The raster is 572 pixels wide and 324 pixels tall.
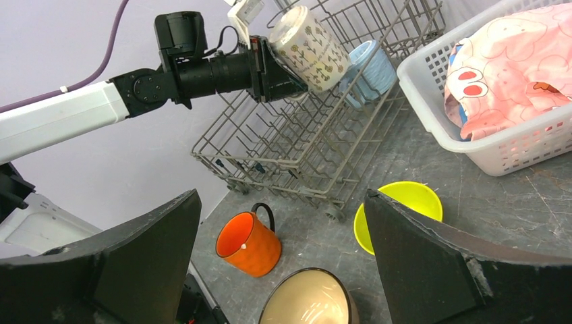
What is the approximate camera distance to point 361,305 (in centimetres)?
37.1

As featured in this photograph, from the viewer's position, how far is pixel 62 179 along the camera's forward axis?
2.213 feet

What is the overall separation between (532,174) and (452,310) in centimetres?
37.9

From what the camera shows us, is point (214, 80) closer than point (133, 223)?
No

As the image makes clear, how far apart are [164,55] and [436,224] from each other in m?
0.415

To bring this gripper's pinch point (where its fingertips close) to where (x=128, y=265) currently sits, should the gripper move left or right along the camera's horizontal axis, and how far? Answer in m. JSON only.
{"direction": "left", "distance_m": 0.042}

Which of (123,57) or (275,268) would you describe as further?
(123,57)

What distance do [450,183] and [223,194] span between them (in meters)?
0.588

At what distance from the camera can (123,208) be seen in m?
0.753

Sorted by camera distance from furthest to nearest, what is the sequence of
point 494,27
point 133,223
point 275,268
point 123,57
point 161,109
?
point 161,109, point 123,57, point 275,268, point 494,27, point 133,223

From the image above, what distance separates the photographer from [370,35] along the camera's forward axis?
0.737 meters

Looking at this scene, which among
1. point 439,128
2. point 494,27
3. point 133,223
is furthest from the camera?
point 494,27

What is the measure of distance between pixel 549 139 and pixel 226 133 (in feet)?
2.290

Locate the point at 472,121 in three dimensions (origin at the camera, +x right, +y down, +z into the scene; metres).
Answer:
(0.244, -0.054, 0.377)

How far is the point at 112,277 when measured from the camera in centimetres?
7.4

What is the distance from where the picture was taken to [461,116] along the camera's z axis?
1.306 ft

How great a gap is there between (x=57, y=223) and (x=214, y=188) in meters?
0.477

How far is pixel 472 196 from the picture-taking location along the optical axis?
377 mm

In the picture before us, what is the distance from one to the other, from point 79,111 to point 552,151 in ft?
1.887

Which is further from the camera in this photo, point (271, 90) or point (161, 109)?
point (161, 109)

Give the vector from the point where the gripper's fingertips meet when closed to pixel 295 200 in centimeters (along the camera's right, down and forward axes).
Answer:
(2.5, 5.9, 45.0)

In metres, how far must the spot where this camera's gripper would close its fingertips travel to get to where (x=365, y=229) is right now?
0.284

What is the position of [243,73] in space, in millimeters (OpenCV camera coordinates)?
(-63, -136, 446)

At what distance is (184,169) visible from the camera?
81.5 centimetres

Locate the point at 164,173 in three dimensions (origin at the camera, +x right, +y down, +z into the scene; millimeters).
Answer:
(-327, 29, 791)

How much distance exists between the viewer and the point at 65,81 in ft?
2.118

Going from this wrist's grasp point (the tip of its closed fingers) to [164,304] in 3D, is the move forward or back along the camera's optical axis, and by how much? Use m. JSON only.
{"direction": "back", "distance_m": 0.044}
